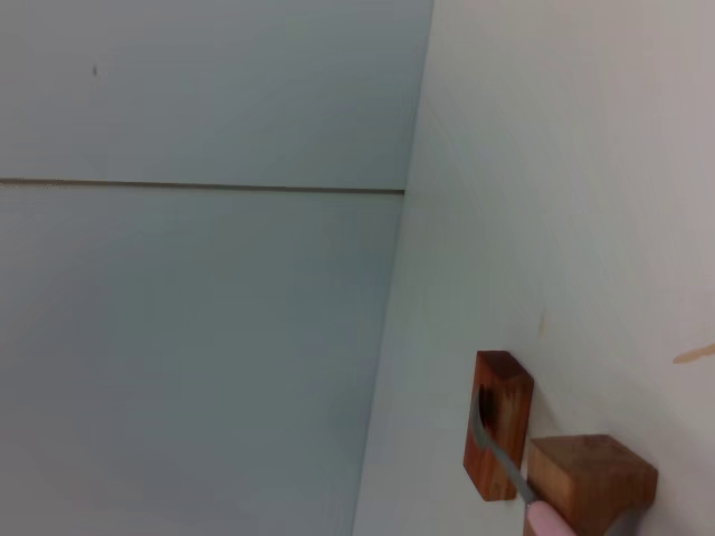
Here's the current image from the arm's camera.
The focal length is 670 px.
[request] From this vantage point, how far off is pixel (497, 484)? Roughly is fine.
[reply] 30cm.
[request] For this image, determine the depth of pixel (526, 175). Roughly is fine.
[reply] 31cm.
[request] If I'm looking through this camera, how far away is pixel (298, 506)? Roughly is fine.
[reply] 62cm.
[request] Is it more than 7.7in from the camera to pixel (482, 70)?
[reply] Yes.
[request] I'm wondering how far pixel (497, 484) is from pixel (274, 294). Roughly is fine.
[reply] 27cm.
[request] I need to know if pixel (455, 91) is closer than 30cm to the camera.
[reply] No.
